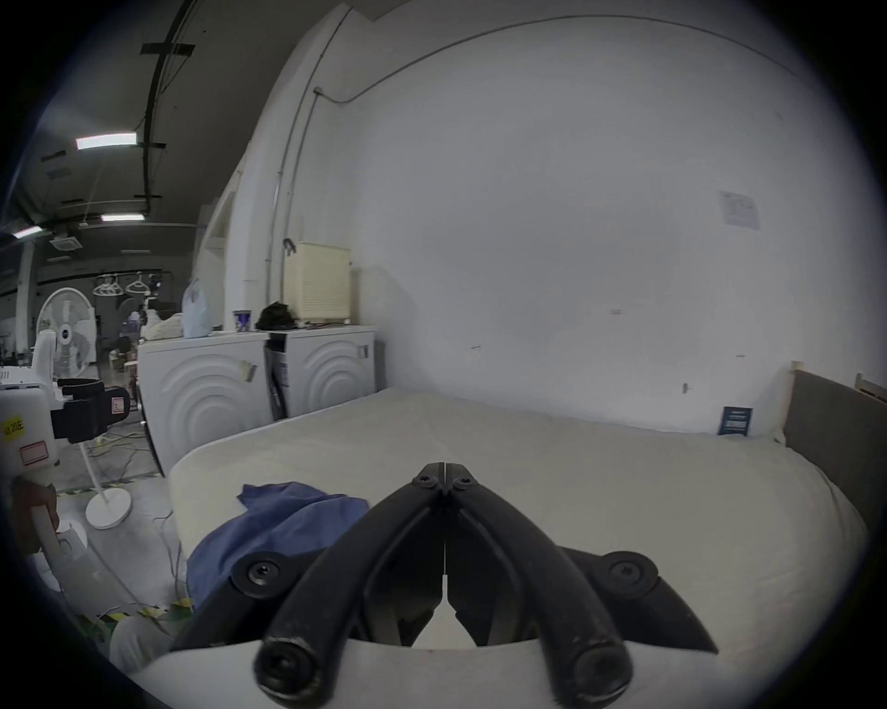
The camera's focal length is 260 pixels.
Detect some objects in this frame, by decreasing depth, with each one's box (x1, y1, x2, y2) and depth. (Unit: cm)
black bag: [255, 301, 296, 330], 124.2 cm
white washing machine: [268, 326, 375, 417], 116.2 cm
blue cup: [233, 310, 251, 332], 99.4 cm
blue cloth: [187, 482, 369, 606], 37.2 cm

